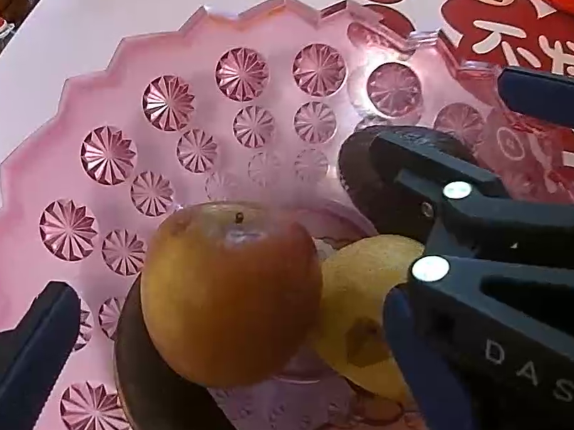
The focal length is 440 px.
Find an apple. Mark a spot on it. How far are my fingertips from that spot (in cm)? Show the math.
Where the fingertips would meet: pixel (225, 287), depth ≈ 13.1 cm
Apple: pixel (228, 291), depth ≈ 12.9 cm
Forward = object depth - fingertip depth = 12.9 - 13.1 = -0.2 cm
Right of the fingertips ≈ 0.1 cm
Down from the fingertips ≈ 0.1 cm
Distance = √(forward² + right² + down²) = √((-0.2)² + 0.1² + 0.1²) = 0.2 cm
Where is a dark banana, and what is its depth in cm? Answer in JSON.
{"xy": [171, 423], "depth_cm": 13.8}
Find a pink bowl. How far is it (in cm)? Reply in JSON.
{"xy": [29, 202], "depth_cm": 18.3}
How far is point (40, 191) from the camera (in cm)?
18.9
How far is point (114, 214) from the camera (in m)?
0.209
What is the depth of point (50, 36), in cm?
33.3
